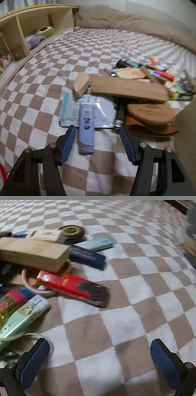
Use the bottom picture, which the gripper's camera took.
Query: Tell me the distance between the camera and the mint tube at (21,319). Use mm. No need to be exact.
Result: 102 mm
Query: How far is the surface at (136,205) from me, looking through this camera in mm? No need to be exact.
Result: 387 mm
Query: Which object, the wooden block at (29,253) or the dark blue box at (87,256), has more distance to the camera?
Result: The dark blue box
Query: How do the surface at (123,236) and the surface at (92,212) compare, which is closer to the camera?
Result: The surface at (123,236)
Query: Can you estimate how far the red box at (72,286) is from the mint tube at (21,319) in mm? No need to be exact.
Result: 65 mm
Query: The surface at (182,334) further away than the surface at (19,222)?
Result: No
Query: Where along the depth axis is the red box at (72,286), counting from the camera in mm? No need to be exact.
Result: 128 mm
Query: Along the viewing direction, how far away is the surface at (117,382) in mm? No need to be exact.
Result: 92 mm
